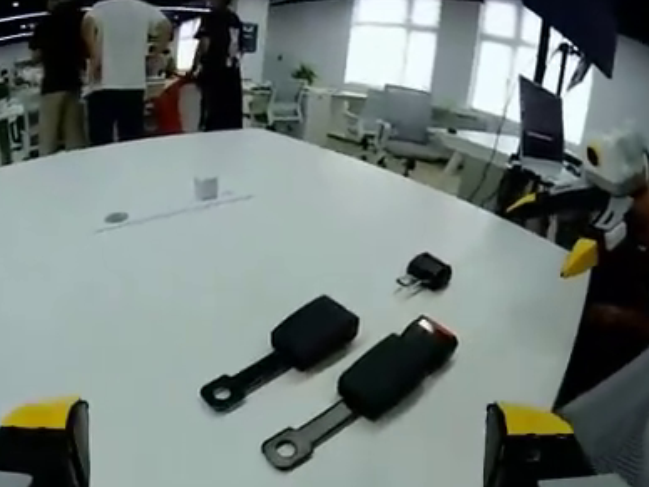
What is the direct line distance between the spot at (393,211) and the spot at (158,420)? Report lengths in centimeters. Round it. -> ~57 cm
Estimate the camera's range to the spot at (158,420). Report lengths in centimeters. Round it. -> 22 cm or so.
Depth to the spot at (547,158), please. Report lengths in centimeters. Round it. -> 94 cm, roughly.
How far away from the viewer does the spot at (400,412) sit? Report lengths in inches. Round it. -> The spot at (400,412) sits about 11 in away.
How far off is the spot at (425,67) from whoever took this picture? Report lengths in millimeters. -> 4538 mm, roughly.
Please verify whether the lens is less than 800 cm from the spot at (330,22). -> Yes.
